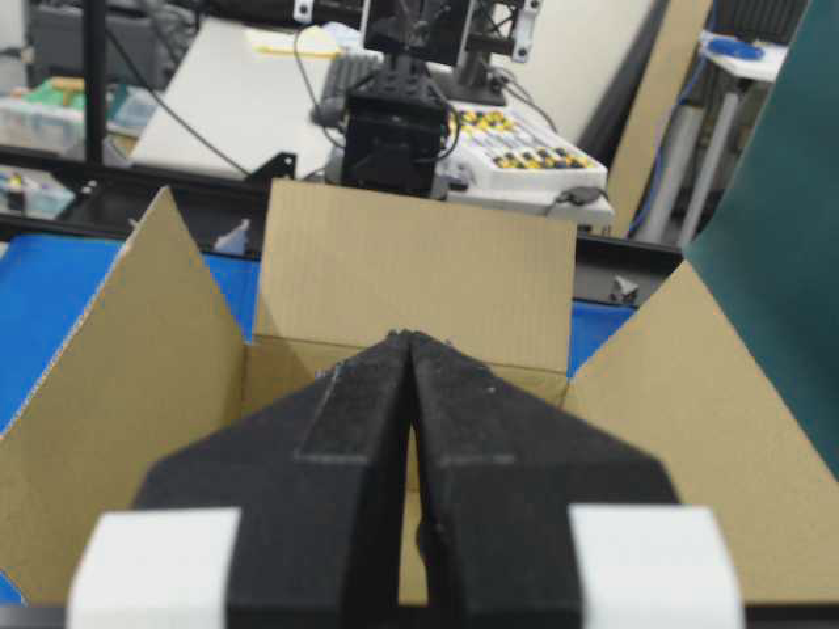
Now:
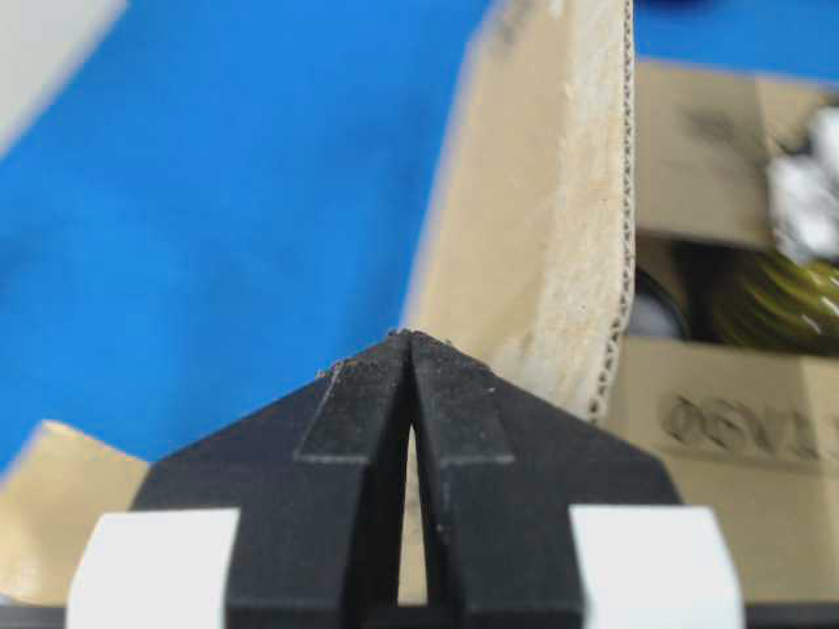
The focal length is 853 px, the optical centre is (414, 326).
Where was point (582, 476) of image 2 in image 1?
on the gripper
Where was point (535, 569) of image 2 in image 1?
on the gripper
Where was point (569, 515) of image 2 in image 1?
on the gripper
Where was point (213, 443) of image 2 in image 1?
on the gripper
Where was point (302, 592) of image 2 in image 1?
on the gripper
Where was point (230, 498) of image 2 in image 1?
on the gripper
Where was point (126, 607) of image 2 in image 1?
on the gripper
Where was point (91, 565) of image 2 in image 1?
on the gripper
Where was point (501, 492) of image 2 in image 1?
on the gripper
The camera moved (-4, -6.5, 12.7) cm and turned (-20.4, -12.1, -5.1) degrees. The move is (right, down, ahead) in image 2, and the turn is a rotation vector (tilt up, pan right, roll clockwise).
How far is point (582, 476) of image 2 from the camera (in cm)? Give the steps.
Same point in image 1: it moves with the camera, so can't triangulate
Depth by eye ≈ 9.2 cm
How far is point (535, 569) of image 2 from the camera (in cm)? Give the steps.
Same point in image 1: it moves with the camera, so can't triangulate
Depth by eye ≈ 7.9 cm
